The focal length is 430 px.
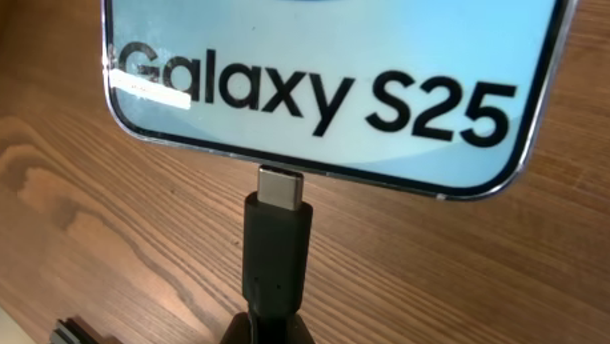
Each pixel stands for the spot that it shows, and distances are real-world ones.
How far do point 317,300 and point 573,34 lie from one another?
0.307 m

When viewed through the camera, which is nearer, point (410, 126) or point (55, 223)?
point (410, 126)

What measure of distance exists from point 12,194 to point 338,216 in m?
0.491

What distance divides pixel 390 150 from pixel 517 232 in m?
0.327

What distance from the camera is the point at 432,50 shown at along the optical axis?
0.198 ft

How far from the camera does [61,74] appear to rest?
59.7cm

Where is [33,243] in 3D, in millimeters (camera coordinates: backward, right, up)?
(-554, -368, -97)

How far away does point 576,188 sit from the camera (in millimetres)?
341

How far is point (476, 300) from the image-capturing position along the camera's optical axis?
350mm

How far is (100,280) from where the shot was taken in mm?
498

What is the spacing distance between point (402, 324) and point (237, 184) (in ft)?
0.682

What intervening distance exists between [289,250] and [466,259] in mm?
309

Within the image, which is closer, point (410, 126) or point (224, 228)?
point (410, 126)

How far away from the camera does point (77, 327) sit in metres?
0.489

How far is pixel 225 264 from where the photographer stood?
438 millimetres

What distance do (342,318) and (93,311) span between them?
1.005 ft

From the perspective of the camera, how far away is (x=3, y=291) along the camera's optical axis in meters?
0.561

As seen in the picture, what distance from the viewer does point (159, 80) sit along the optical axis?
0.071 meters

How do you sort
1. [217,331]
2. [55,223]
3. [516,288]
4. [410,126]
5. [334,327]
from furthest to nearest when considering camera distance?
[55,223] → [217,331] → [334,327] → [516,288] → [410,126]

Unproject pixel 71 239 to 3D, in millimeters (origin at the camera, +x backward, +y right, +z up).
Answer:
(-529, -300, -86)

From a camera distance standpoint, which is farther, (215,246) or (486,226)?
(215,246)

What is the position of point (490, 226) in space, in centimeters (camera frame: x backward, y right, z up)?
(-35.7, 14.7, -4.3)

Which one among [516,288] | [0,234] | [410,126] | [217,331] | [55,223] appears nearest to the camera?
[410,126]
